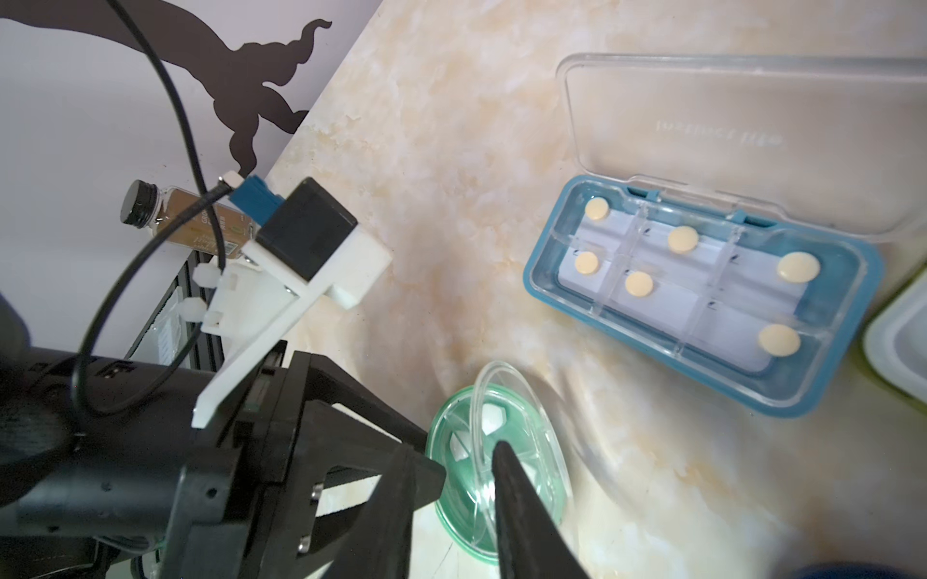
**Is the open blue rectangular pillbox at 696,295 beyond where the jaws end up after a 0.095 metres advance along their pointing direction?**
nope

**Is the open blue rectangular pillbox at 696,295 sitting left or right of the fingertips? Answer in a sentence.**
With respect to the fingers, the open blue rectangular pillbox at 696,295 is located on the right.

